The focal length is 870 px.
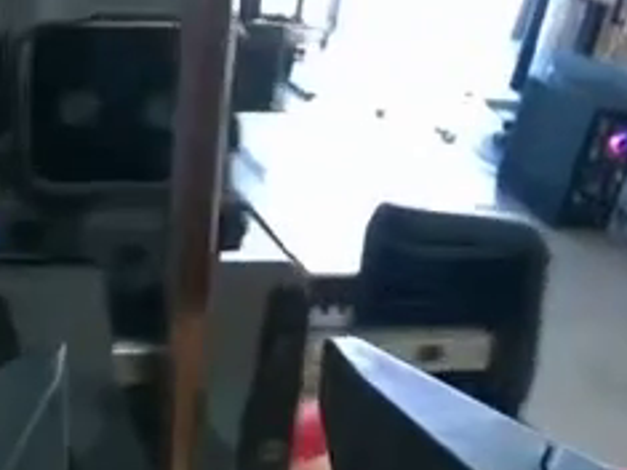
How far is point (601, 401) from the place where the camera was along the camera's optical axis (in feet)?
7.907

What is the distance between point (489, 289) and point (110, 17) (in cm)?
10.3

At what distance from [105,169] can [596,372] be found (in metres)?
2.495

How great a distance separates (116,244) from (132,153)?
23 millimetres

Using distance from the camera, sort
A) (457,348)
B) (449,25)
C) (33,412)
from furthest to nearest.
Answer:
(449,25) → (457,348) → (33,412)

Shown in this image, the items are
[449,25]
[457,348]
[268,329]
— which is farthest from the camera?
[449,25]

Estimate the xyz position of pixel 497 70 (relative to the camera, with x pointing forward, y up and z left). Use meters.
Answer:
(4.488, 0.795, -0.857)

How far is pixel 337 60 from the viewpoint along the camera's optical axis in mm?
4630

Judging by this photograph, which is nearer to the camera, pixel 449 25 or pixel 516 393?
pixel 516 393

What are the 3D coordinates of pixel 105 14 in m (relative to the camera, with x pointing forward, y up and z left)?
(0.181, 0.047, 0.044)

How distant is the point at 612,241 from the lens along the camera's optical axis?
3460 mm

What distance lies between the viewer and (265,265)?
0.577ft

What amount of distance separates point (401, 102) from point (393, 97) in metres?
0.057

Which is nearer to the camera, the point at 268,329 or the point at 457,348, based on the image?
the point at 268,329

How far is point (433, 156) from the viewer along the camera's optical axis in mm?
3913

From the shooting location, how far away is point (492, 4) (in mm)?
4396

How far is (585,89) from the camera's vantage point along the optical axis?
353.9 centimetres

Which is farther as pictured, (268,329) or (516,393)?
(516,393)

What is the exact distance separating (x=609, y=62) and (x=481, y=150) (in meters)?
0.607

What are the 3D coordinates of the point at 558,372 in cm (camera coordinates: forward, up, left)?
(251.1, -36.8, -63.5)

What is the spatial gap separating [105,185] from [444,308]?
0.083m

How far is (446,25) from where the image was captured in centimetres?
446.6

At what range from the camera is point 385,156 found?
12.494ft
